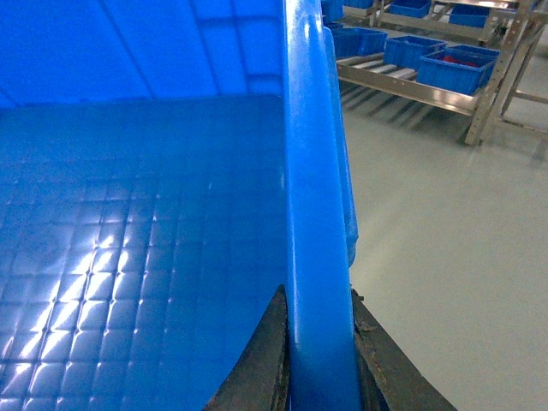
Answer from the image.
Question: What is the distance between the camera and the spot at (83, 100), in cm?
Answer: 32.6

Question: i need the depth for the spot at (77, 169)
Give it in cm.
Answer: 29.9

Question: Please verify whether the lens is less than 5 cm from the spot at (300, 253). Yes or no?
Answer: No

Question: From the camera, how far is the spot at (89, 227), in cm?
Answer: 27.4

